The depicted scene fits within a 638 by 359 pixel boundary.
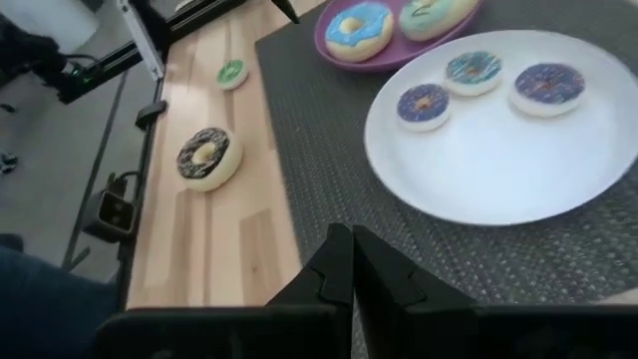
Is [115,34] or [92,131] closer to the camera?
[92,131]

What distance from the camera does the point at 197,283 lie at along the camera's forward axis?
12.50 inches

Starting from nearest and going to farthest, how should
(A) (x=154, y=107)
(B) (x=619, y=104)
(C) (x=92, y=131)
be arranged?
(B) (x=619, y=104)
(A) (x=154, y=107)
(C) (x=92, y=131)

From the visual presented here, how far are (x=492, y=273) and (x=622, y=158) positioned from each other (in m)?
0.111

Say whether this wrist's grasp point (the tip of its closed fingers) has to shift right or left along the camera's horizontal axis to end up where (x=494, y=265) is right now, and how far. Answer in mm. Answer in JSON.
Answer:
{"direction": "right", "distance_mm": 111}

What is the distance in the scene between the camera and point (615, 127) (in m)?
0.227

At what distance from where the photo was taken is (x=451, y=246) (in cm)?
24.2

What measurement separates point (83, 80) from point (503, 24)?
0.801m

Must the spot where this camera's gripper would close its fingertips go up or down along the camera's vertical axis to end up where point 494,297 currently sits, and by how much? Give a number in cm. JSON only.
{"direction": "down", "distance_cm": 5.6}

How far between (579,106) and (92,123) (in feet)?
10.486

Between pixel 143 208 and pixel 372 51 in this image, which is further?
pixel 143 208

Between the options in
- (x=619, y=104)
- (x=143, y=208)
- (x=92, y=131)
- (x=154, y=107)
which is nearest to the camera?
(x=619, y=104)

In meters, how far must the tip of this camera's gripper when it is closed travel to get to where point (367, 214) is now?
0.177

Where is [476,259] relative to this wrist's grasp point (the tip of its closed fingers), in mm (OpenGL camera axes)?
(100, -35, -122)

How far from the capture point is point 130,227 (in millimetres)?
382

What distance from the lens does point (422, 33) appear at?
0.335 meters

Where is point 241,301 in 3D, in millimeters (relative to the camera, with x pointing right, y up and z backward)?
(-70, -104, -288)

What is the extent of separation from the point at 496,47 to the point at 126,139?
8.236 ft

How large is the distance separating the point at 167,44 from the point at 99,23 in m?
3.535

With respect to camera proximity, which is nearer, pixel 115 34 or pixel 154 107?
pixel 154 107

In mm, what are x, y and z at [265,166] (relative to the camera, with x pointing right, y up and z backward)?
(-61, 21, -365)

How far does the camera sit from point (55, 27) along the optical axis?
10.005ft

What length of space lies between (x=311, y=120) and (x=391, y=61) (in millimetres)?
106

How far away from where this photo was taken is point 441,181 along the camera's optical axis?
26.7 centimetres

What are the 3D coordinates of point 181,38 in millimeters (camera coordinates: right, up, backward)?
(-282, 298, -658)

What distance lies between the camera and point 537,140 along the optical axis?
25.1 cm

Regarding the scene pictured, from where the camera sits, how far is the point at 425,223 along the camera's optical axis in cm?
25.9
